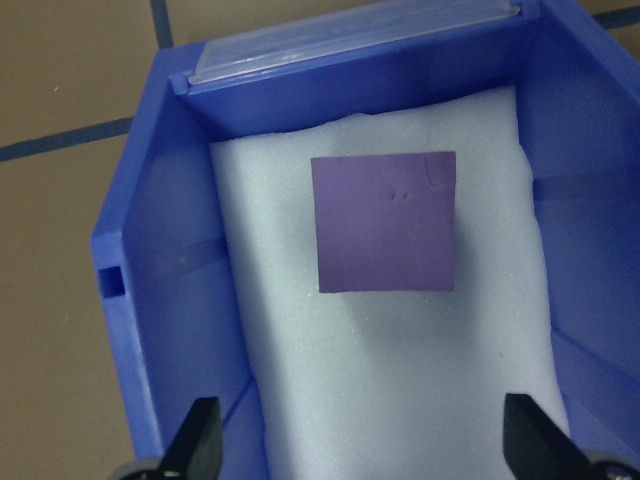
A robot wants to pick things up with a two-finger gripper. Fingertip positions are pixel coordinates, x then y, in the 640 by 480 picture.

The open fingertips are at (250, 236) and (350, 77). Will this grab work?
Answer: No

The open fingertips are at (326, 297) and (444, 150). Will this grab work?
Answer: Yes

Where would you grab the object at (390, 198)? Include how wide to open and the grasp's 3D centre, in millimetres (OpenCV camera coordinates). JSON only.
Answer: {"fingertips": [[295, 223], [462, 221]], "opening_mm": 80, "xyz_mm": [26, -9, 222]}

